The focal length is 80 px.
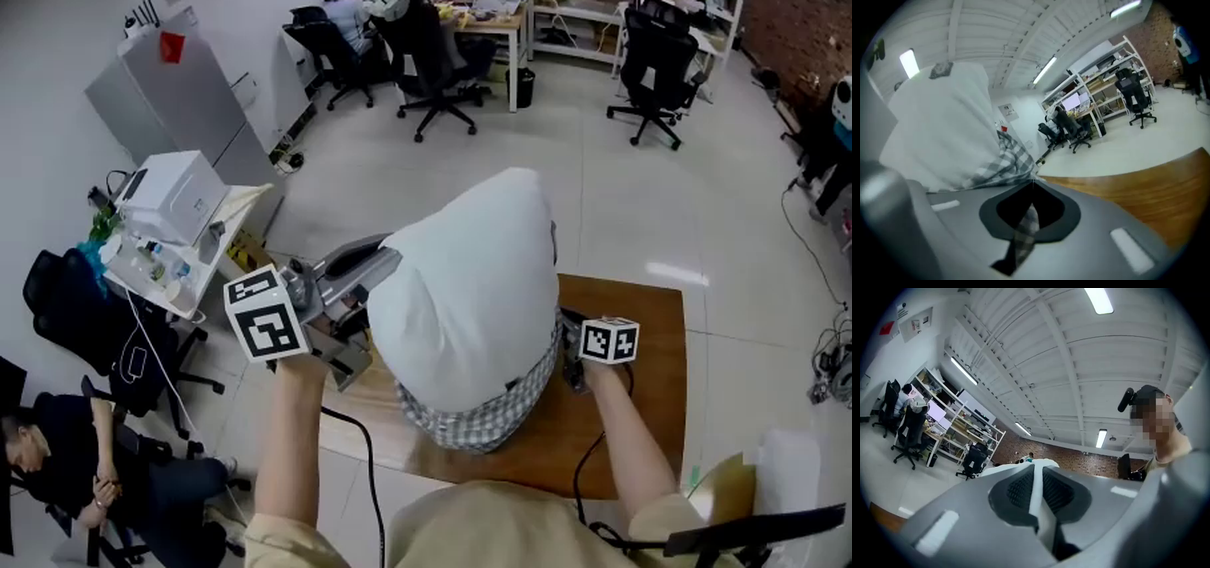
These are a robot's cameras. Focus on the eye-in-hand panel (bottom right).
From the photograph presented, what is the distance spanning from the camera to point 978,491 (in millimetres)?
51
